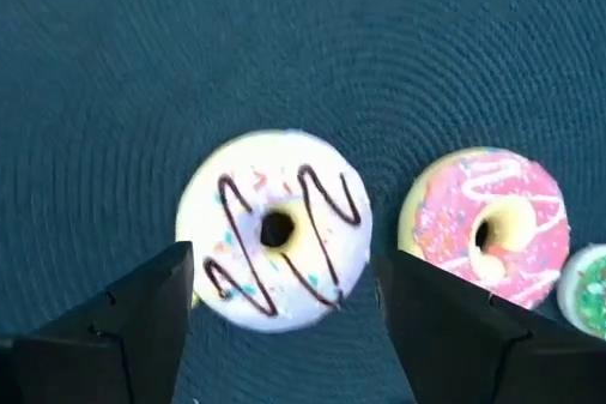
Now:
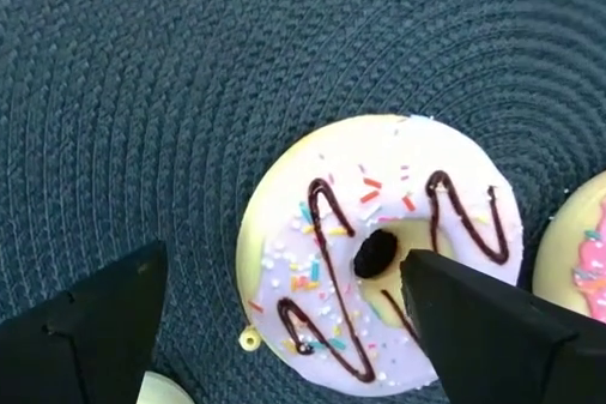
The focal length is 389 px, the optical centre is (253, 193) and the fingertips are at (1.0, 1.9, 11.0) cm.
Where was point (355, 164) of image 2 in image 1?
[249, 165]
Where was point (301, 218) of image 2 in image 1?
[215, 202]
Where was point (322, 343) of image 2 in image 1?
[237, 289]
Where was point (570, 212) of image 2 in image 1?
[412, 191]
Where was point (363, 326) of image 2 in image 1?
[265, 276]
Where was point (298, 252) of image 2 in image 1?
[215, 225]
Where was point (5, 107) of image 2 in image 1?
[1, 141]
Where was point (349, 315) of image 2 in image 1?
[254, 268]
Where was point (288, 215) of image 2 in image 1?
[206, 200]
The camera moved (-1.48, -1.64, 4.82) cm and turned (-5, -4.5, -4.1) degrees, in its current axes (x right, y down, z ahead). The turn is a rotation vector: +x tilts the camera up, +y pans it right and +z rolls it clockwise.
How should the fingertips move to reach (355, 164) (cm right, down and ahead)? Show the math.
In image 1: (249, 165)
Lens distortion: small
With the camera's turn undone = (249, 165) rotated by (5, 4.5, 4.1) degrees = (283, 131)
Shift in x = 283 − 355 = -72 px
Pixels from centre = 283 − 253 = 30 px
Depth = (focal length × move right − pixels from centre × move ahead) / shift = (389 × (-1.48) − 30 × 4.82) / (-72) = (-575.72 − 144.6) / (-72) = -720.32 / (-72) = 10.0 cm
Right of the camera = (x − centre x) × depth / focal length = (355 − 253) × 10.0 / 389 = 2.6 cm
Down from the camera = (y − centre y) × depth / focal length = (164 − 193) × 10.0 / 389 = -0.7 cm
From the fingertips = (right, down, depth) − fingertips = (2.6, -0.7, 10.0) − (1.0, 1.9, 11.0) = (1.6, -2.6, -1.0) cm
Between the fingers? no
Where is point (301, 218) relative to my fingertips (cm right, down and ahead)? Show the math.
In image 1: (215, 202)
Lens distortion: small
With the camera's turn undone = (215, 202) rotated by (5, 4.5, 4.1) degrees = (246, 166)
Shift in x = 246 − 301 = -55 px
Pixels from centre = 246 − 253 = -7 px
Depth = (focal length × move right − pixels from centre × move ahead) / shift = (389 × (-1.48) − (-7) × 4.82) / (-55) = (-575.72 − (-33.74)) / (-55) = -541.98 / (-55) = 9.9 cm
Right of the camera = (x − centre x) × depth / focal length = (301 − 253) × 9.9 / 389 = 1.2 cm
Down from the camera = (y − centre y) × depth / focal length = (218 − 193) × 9.9 / 389 = 0.6 cm
From the fingertips = (right, down, depth) − fingertips = (1.2, 0.6, 9.9) − (1.0, 1.9, 11.0) = (0.2, -1.3, -1.1) cm
Between the fingers? maybe
